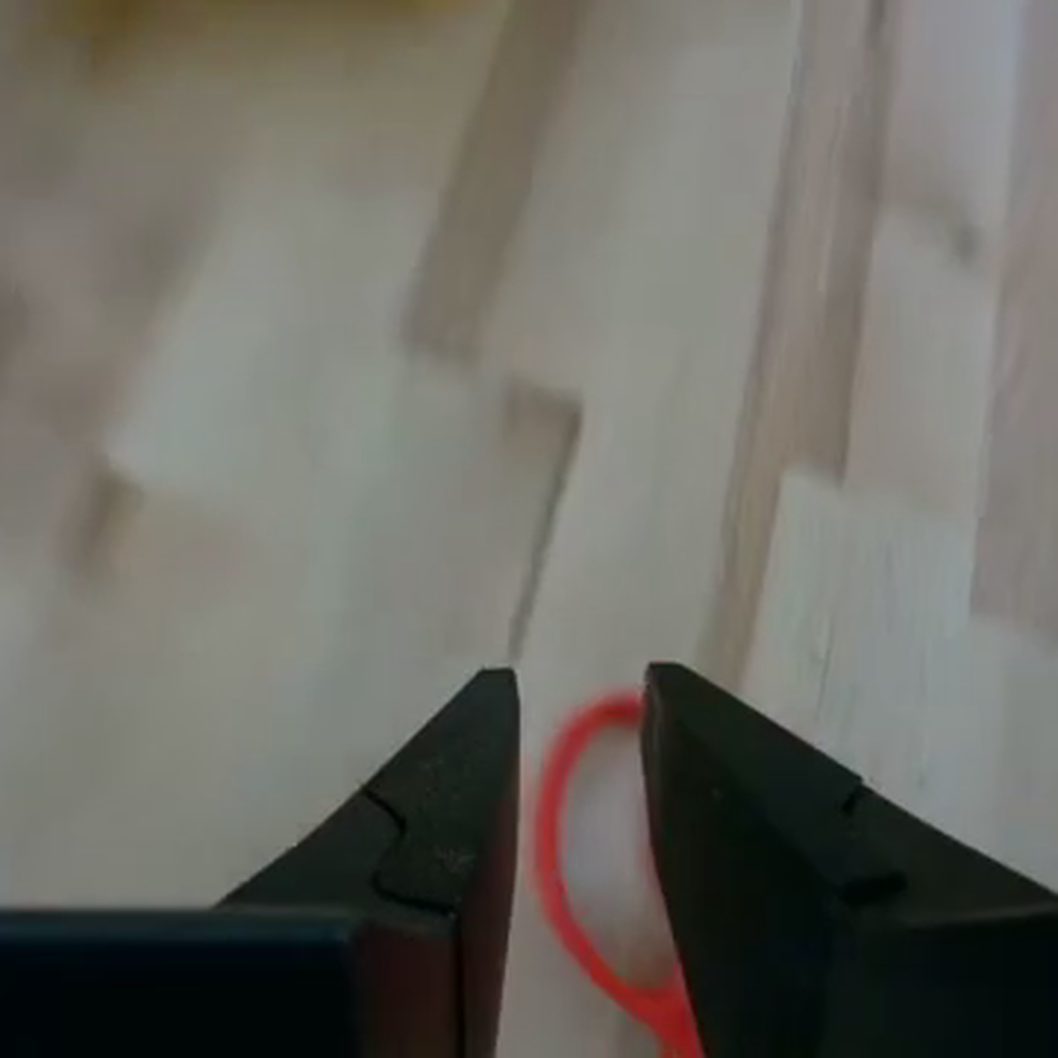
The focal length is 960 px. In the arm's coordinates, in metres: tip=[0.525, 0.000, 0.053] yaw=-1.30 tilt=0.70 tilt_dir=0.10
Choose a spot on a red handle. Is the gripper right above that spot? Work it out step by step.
Red handle: at (565, 856)
Where the gripper would land: (497, 770)
Offset right in the image ≈ 0.012 m
Offset up in the image ≈ -0.016 m
Image right, in the arm's axes = (cos(yaw), sin(yaw)) = (cos(-1.30), sin(-1.30)) = (0.267, -0.964)
Image up, in the arm's axes = (-sin(yaw), cos(yaw)) = (0.964, 0.267)
Move = offset right × image right + offset up × image up = 0.012 × (0.267, -0.964) + (-0.016) × (0.964, 0.267) = (-0.012, -0.016) m
Goal = tip + move = (0.525, 0.000) + (-0.012, -0.016) = (0.513, -0.016) m
Length of the move = √((-0.012)² + (-0.016)²) = 0.02000 m
Lined up (within 0.02 m)? 0.02000 ≥ 0.02, so no
